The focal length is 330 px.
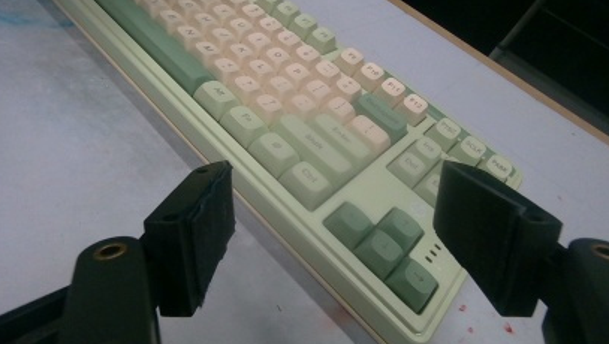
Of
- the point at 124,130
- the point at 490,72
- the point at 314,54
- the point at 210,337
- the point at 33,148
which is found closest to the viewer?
the point at 210,337

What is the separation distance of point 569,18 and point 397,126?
5.010 ft

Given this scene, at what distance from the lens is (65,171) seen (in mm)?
154

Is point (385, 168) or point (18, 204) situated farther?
point (385, 168)

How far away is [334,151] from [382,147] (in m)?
0.034

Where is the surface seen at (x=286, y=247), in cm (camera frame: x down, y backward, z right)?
(3.7, -16.0, -0.9)

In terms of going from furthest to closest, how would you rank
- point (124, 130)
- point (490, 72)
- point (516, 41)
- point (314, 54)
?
point (516, 41) → point (490, 72) → point (314, 54) → point (124, 130)

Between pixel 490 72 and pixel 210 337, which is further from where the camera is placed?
pixel 490 72

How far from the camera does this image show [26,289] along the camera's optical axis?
0.121m

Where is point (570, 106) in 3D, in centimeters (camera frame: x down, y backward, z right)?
(-27.8, -136.1, 113.6)

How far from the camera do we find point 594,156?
0.337 m

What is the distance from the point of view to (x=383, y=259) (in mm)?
141

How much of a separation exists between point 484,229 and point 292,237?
91mm

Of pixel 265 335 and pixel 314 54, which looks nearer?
pixel 265 335

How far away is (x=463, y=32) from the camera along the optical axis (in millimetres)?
1525

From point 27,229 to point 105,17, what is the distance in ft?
0.458

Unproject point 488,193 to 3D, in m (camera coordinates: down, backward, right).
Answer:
(0.005, -0.078, 0.044)

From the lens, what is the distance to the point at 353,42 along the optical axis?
1.096 ft

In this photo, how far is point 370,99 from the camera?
20.7 centimetres

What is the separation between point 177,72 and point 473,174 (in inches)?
6.45

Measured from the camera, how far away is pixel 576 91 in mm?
1325

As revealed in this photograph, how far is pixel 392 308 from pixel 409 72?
25.9 cm

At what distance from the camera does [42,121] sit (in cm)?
16.8
